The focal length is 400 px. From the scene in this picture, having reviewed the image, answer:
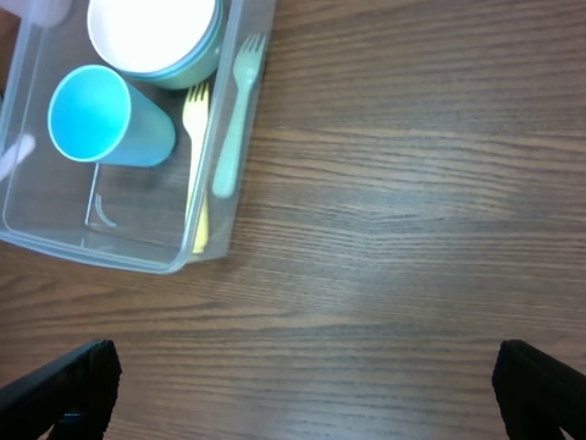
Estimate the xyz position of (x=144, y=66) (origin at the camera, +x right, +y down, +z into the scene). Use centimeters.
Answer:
(-12.4, -12.8, 33.2)

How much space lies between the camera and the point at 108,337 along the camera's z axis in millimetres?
388

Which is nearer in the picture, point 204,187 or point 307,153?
point 204,187

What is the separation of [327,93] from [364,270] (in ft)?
0.53

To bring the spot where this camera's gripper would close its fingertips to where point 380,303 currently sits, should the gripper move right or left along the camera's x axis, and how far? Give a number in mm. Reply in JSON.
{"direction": "right", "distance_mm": 71}

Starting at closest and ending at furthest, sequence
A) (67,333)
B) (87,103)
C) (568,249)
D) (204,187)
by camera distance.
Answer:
(204,187), (568,249), (87,103), (67,333)

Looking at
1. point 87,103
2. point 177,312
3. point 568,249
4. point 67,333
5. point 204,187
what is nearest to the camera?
point 204,187

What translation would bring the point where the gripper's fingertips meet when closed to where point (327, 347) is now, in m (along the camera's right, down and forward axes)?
(0.028, 0.074, 0.241)

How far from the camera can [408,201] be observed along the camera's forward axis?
33.2cm

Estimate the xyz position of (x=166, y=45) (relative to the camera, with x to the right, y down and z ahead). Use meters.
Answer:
(-0.105, -0.144, 0.328)

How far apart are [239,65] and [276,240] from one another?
0.15 m

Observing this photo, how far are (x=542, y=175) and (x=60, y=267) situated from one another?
1.498 ft

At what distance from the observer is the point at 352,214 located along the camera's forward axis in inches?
13.47

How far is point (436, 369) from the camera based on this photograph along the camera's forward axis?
0.31 metres

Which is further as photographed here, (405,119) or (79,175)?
(79,175)

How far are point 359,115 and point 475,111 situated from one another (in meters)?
0.10

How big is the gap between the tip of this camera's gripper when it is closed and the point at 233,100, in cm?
23.7

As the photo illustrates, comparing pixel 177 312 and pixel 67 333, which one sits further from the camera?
pixel 67 333

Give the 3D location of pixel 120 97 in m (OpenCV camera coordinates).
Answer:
(-0.145, -0.103, 0.335)

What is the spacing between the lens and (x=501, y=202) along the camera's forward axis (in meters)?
0.31

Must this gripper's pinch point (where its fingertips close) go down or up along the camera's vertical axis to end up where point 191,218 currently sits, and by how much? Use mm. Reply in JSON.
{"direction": "up", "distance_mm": 36}

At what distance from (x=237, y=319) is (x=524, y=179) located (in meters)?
0.27

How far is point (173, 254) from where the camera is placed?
36.0 centimetres

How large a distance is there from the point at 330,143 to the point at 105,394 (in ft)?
0.96

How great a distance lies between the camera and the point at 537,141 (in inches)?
12.26

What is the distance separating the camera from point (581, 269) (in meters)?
0.29

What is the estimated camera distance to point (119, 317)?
1.272ft
